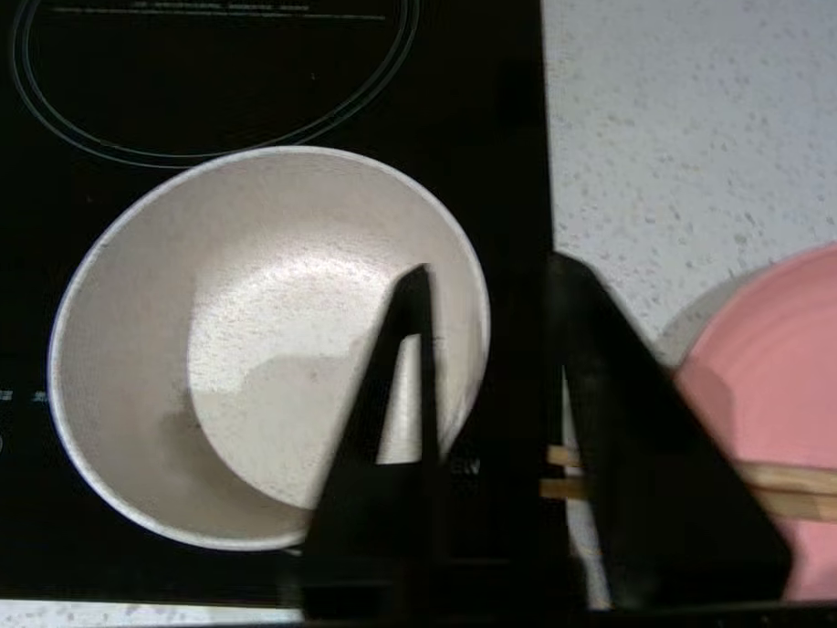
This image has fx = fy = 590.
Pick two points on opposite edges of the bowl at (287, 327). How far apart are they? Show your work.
Real size ≈ 12.1 cm
Edges: (71, 461), (457, 223)
Apparent size = √((457 - 71)² + (461 - 223)²) = 453 px
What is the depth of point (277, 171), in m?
0.192
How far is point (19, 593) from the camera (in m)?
0.178
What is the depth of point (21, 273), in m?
0.229
